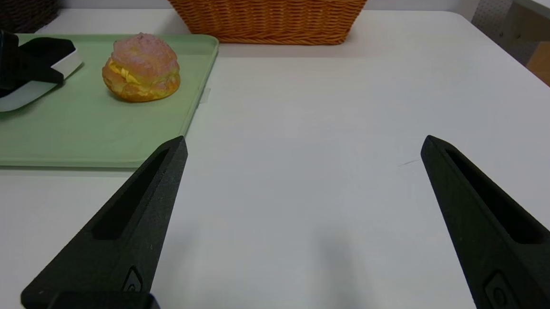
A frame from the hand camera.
Operator: Does the round bun measure less than 3.2 centimetres in width?
Robot: no
Operator: What camera-frame translation would place the round bun near (x=141, y=77) exactly where the green tray near (x=80, y=129) is (left/right, up/down, forward/back)? (in cm) Use signs: + is right and down and forward.
Robot: -5.4, 5.4, -1.5
